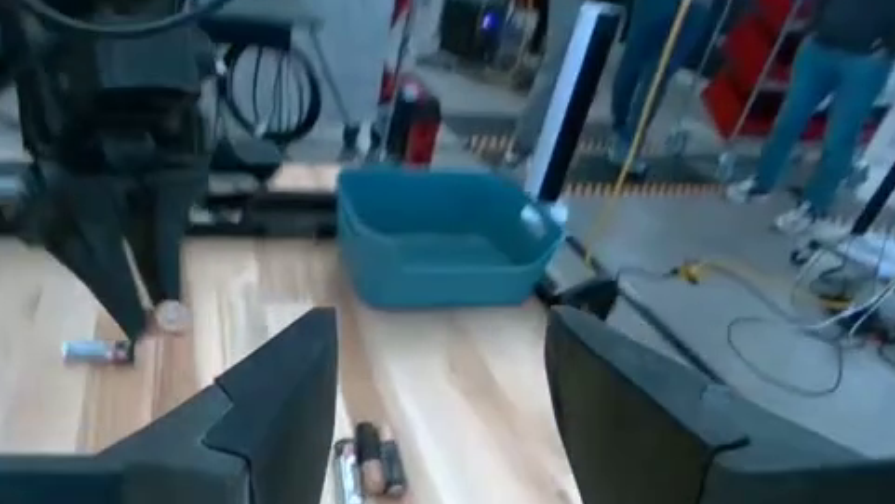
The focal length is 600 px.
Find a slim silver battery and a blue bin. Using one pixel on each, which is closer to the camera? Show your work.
Slim silver battery: at (348, 490), depth: about 36.2 cm
Blue bin: at (449, 238), depth: about 66.2 cm
Compare the depths: 36.2 < 66.2
Closer: slim silver battery
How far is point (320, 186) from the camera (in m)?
0.71
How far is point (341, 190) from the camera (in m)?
0.56
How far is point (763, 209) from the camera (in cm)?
334.6
